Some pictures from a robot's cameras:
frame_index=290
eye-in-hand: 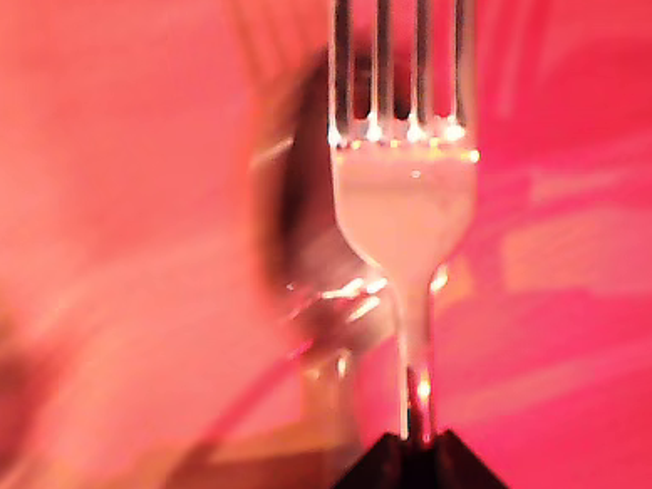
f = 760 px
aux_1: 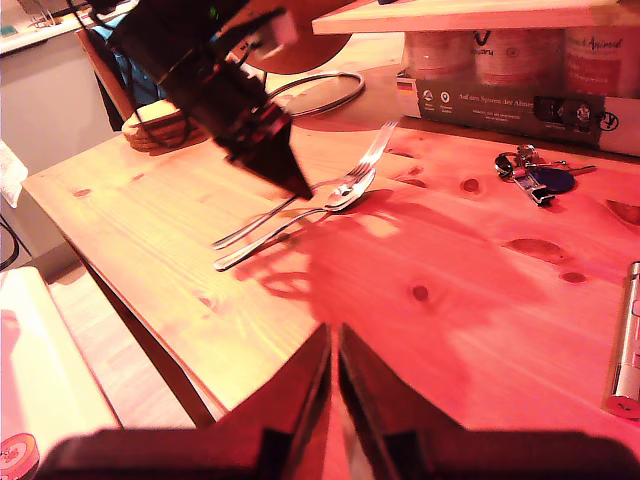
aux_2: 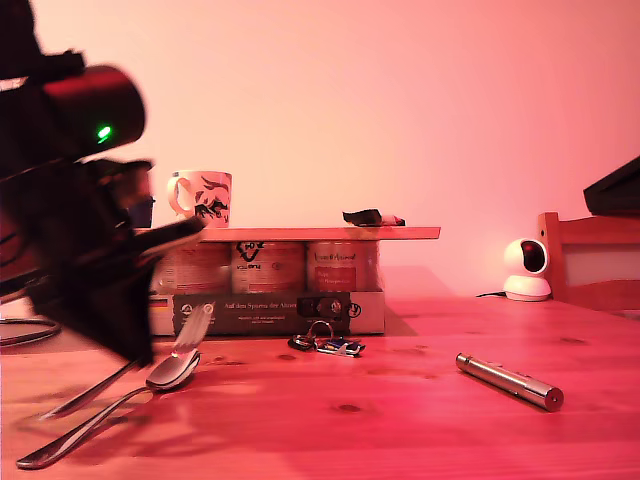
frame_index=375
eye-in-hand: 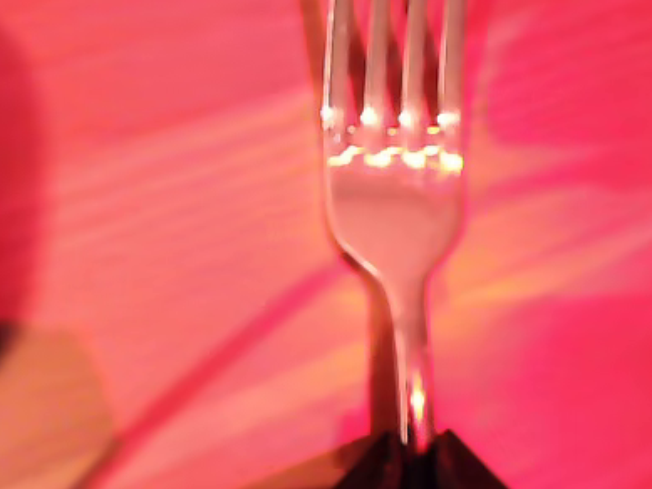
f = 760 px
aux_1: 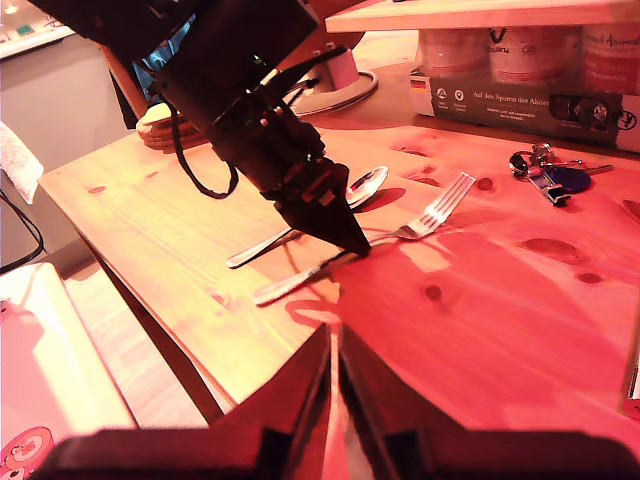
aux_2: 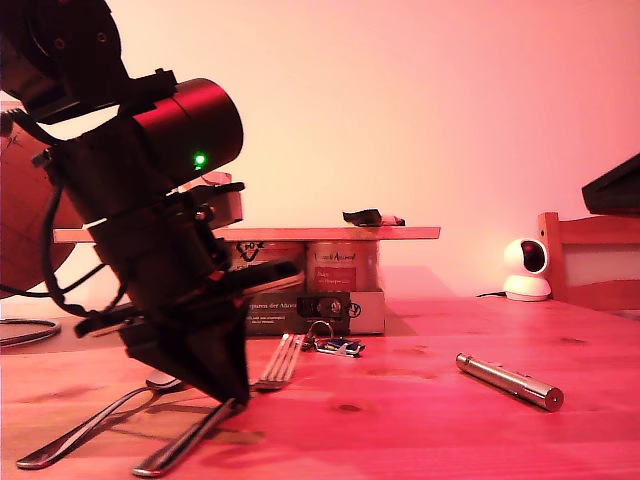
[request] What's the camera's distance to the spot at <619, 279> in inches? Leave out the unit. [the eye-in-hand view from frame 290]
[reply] 6.9
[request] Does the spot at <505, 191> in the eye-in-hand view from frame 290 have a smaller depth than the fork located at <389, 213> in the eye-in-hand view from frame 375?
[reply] No
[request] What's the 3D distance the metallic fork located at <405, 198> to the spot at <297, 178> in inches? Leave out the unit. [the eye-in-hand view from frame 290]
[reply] 1.4
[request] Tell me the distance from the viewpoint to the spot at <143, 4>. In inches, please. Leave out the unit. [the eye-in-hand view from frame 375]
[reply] 5.7
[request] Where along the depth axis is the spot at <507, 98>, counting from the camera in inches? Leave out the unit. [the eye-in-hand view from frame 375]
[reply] 5.9
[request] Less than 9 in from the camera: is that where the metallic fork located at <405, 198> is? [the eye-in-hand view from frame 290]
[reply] Yes
